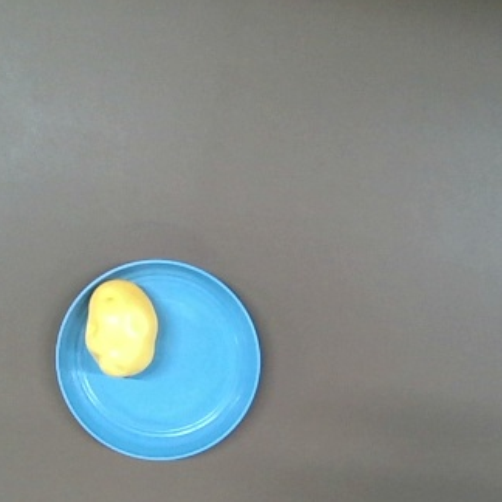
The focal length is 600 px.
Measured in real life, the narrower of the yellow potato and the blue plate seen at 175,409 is the yellow potato.
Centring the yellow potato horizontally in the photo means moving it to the right.
